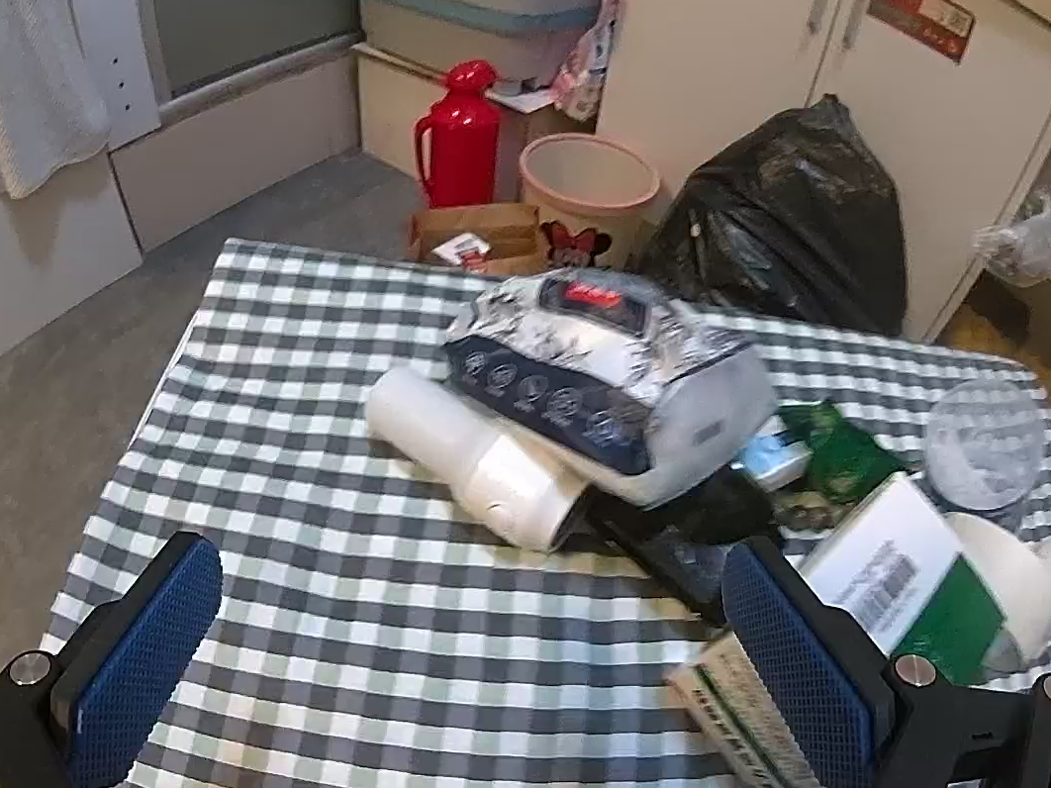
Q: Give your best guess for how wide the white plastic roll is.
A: Roughly 0.033 meters.
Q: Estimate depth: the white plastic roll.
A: Somewhere near 0.229 meters.
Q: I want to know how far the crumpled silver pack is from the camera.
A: I'd estimate 0.209 meters.
